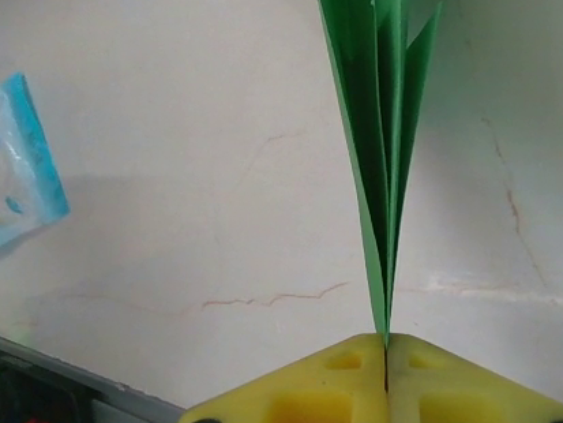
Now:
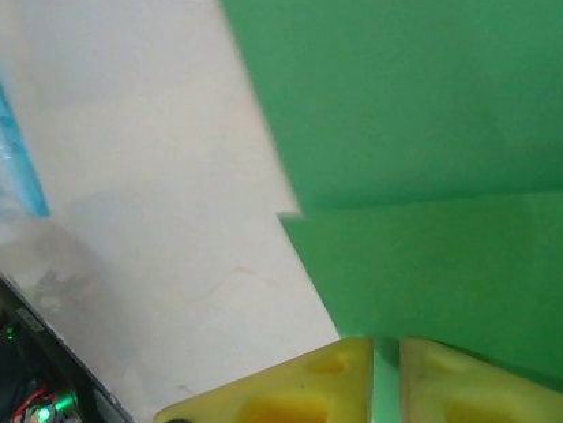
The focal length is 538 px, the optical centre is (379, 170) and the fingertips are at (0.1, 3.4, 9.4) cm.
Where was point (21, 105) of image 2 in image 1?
[53, 115]
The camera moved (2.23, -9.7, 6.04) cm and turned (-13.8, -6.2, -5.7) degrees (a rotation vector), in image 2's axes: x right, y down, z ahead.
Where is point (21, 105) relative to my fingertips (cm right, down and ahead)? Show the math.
Same point in image 1: (53, 115)
Lens distortion: small
Without the rotation = (53, 115) rotated by (13.8, 6.2, 5.7) degrees = (125, -45)
Parallax in y = -45 - 105 = -150 px
Pixels from centre = -45 - 170 = -215 px
Depth = (focal length · move down - pixels from centre · move ahead) / parallax = (538 · (-9.7) - (-215) · 6.04) / (-150) = (-5218.6 - (-1298.6)) / (-150) = -3920 / (-150) = 26.1 cm
Right of the camera ≈ -17.6 cm
Down from the camera ≈ -3.2 cm
From the fingertips = (right, down, depth) - fingertips = (-17.6, -3.2, 26.1) - (0.1, 3.4, 9.4) = (-17.7, -6.6, 16.7) cm
Between the fingers? no
